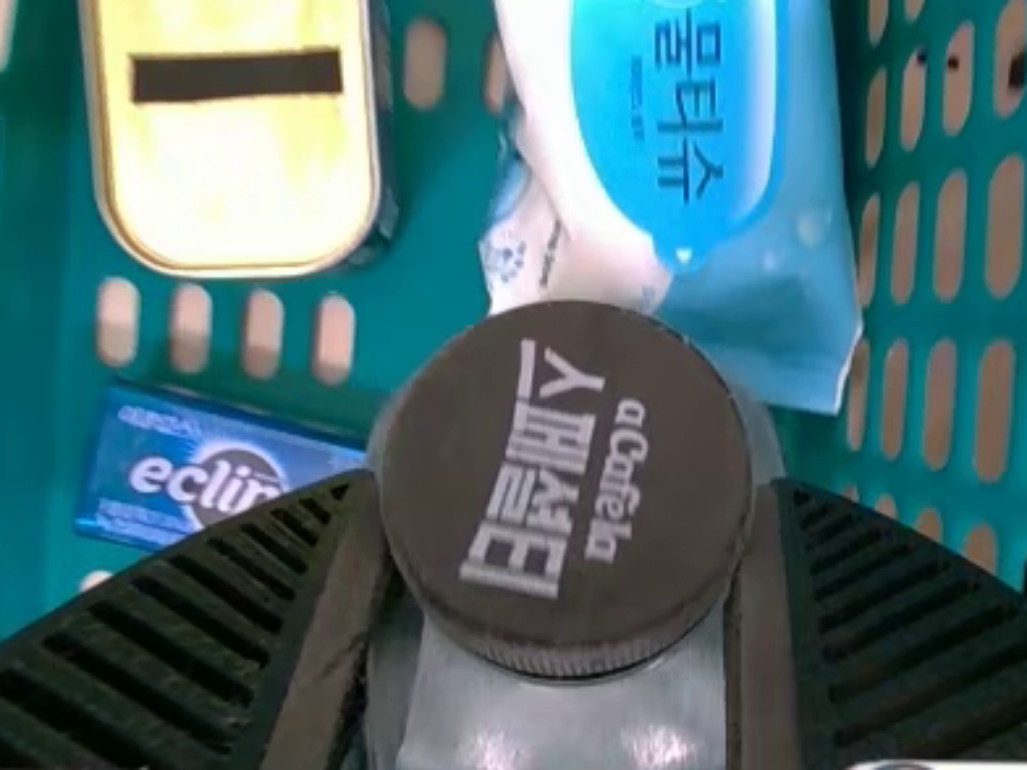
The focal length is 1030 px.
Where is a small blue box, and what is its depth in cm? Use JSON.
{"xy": [195, 470], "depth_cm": 23.8}
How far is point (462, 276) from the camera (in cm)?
26.2
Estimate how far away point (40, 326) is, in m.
0.244
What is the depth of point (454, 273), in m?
0.262
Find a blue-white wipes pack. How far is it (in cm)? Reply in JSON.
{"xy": [682, 90], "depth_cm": 21.1}
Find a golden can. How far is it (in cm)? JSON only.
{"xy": [224, 64], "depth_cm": 20.7}
